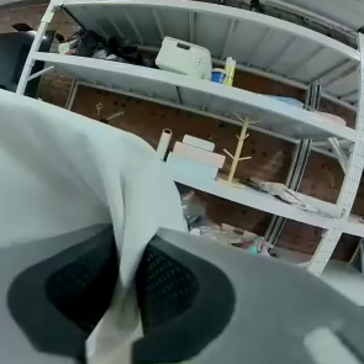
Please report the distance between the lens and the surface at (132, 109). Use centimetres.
138.7 cm
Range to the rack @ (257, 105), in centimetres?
77.0 cm
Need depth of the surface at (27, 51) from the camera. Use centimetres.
90.4 cm
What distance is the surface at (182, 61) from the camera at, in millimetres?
740 mm
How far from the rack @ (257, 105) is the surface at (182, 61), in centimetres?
39.0 cm
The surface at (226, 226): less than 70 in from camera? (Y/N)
Y
